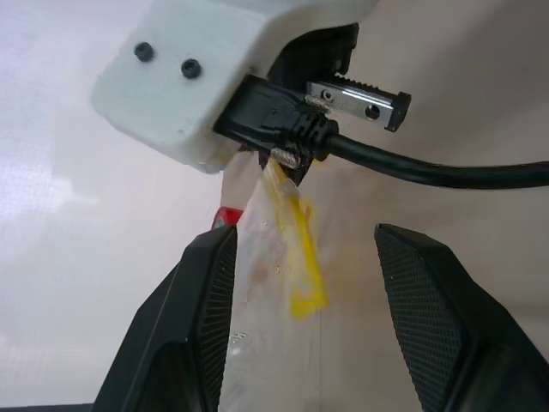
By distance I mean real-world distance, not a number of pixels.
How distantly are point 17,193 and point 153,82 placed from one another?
69.9 cm

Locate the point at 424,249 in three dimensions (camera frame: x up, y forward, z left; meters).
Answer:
(-0.010, 0.078, -0.034)

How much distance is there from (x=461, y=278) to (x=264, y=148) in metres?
0.060

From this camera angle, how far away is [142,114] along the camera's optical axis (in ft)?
0.320

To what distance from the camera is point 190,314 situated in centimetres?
6.2

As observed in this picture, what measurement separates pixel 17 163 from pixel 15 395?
0.430 m

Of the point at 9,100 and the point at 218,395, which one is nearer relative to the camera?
the point at 218,395

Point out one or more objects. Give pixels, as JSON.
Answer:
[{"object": "clear plastic bag", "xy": [256, 282]}]

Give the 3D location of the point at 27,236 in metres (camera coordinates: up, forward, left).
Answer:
(-0.053, 0.626, 0.467)

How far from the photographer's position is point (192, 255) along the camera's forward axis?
0.082m

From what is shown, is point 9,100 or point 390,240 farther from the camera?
point 9,100

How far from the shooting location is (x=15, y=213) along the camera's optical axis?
625 mm

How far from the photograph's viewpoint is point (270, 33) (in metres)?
0.097

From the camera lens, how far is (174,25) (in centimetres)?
9.9

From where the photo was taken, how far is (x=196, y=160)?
0.102m

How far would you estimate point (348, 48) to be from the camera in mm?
132

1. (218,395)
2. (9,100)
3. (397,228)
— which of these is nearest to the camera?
(218,395)
